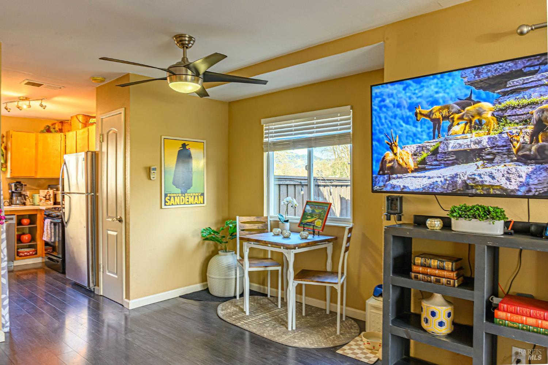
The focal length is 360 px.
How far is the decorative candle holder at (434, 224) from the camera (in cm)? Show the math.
Edges: (425, 224), (443, 224)
Physical size: about 10.6 cm
Size in pixels = 443 - 425 = 18 px
Distance from the camera = focal length * physical size / size in pixels = 360 * 10.6 / 18 = 212.0 cm
